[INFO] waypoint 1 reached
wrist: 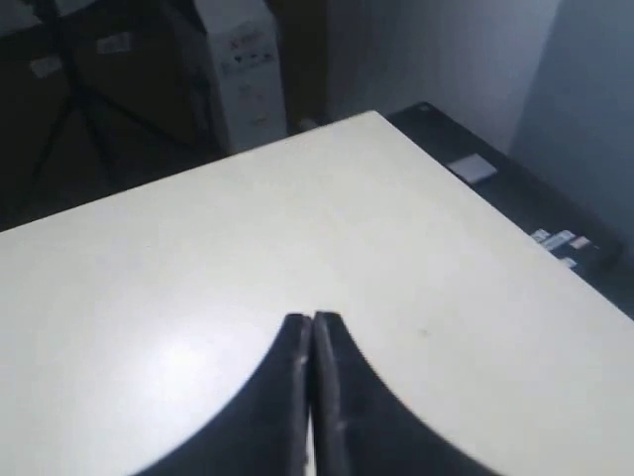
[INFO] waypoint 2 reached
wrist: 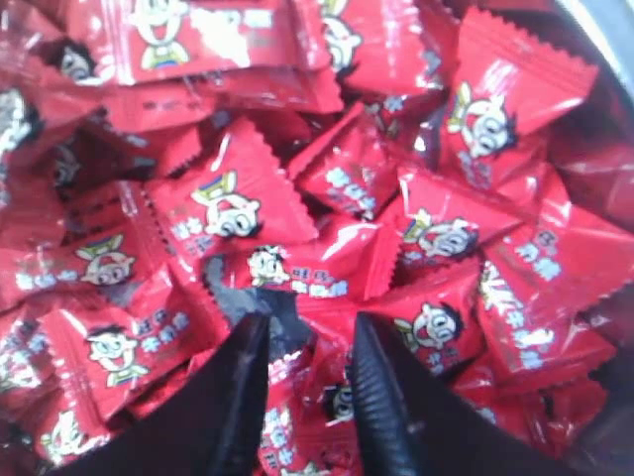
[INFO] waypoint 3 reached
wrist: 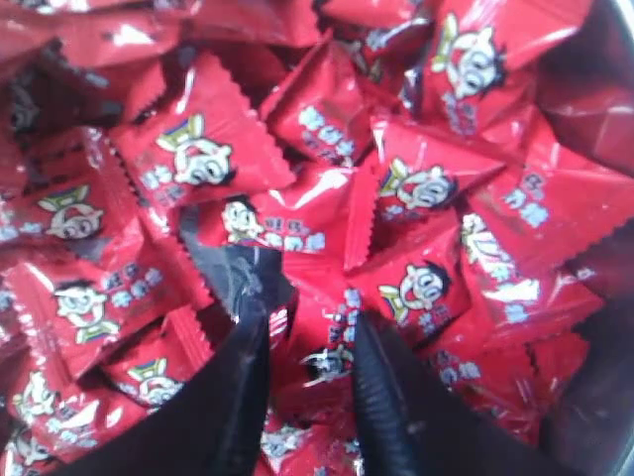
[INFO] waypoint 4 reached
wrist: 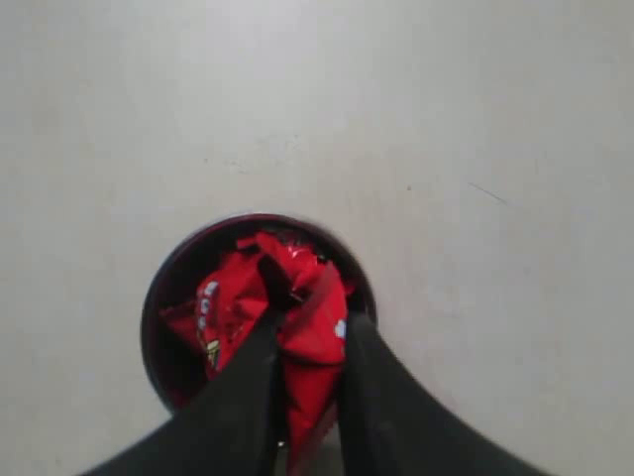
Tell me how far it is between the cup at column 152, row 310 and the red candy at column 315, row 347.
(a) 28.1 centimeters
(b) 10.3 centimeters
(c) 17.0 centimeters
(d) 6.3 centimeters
d

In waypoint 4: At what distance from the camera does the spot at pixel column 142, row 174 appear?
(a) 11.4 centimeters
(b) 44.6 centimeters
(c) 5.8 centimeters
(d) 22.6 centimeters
d

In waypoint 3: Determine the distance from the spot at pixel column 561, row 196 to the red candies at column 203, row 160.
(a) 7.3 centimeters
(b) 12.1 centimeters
a

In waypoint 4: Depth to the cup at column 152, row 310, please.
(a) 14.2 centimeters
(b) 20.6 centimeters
a

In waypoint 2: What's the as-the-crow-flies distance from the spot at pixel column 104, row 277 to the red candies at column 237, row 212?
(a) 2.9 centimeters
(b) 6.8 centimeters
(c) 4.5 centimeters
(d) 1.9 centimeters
c

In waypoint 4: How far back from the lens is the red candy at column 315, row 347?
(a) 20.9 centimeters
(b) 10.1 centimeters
b

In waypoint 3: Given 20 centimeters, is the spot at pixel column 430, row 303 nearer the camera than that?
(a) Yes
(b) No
a

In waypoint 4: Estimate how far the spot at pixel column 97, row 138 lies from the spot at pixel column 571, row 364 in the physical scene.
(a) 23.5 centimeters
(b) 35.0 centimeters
a

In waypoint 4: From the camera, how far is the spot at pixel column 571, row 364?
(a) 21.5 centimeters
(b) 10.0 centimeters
a

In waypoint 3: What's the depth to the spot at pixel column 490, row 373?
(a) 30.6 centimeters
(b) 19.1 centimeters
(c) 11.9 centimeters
c

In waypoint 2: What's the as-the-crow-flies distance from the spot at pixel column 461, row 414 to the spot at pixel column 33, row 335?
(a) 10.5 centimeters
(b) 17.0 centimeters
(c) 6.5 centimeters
a

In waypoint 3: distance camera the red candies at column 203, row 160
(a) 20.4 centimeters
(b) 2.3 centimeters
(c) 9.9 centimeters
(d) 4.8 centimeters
c

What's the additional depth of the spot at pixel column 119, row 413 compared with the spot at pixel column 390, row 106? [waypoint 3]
2.9 centimeters

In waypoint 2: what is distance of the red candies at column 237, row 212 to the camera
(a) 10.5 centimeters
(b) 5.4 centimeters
a

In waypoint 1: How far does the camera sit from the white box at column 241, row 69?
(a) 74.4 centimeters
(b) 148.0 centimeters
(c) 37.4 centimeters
b

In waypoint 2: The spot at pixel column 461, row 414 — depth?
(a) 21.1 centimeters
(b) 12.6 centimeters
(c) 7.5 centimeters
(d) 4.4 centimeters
c

